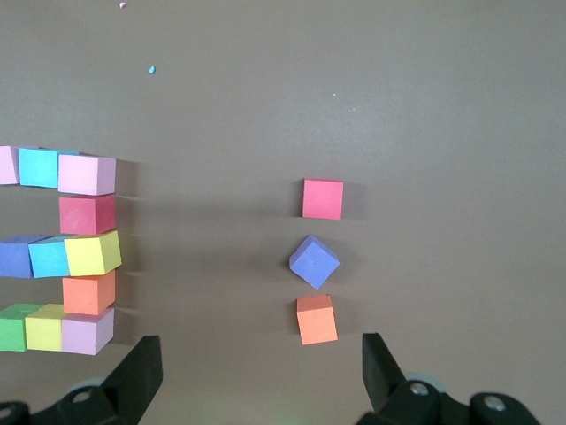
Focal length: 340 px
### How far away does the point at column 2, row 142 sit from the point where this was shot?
Approximately 59.0 cm.

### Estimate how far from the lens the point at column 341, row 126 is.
Approximately 57.1 cm.

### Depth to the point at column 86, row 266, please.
Approximately 56.2 cm.

